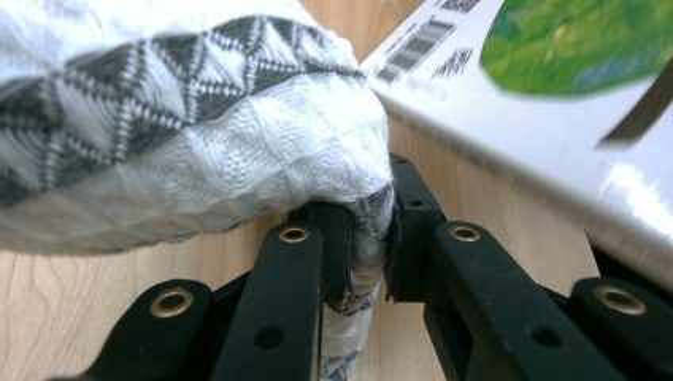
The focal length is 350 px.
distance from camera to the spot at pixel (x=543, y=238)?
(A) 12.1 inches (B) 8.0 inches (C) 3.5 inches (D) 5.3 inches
(B) 8.0 inches
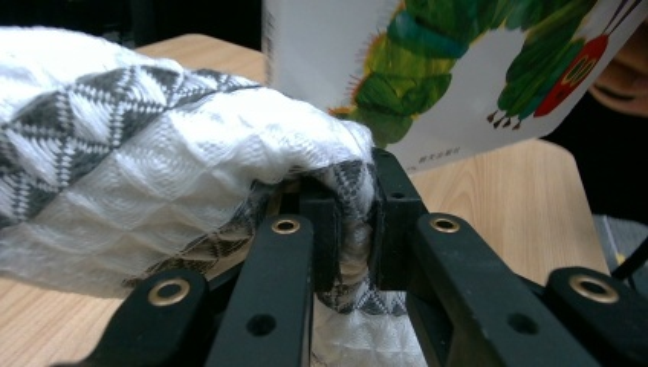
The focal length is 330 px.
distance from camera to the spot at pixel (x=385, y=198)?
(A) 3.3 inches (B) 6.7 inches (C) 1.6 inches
(A) 3.3 inches
